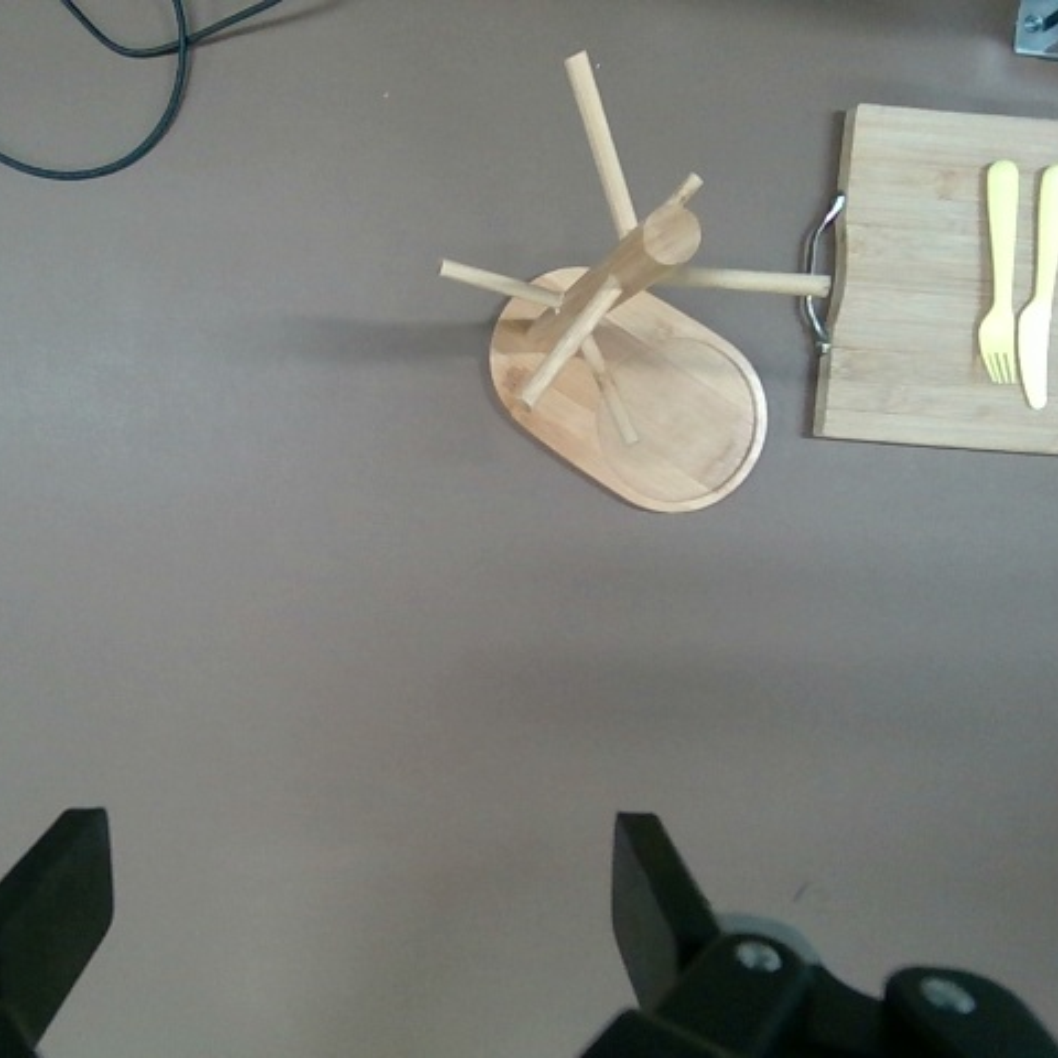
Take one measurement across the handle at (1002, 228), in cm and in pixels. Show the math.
Actual size ≈ 10.2 cm
Endpoints: (1002, 162), (1002, 305)
Apparent size = 305 - 162 = 143 px
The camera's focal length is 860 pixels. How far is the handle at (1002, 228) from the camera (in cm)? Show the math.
Depth = focal length · actual size / apparent size = 860 · 10.2 / 143 = 61.3 cm
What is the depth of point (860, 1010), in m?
0.10
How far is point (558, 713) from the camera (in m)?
0.66
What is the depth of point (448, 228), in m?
0.63
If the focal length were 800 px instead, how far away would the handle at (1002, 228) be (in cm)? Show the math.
Depth = focal length · actual size / apparent size = 800 · 10.2 / 143 = 57.1 cm
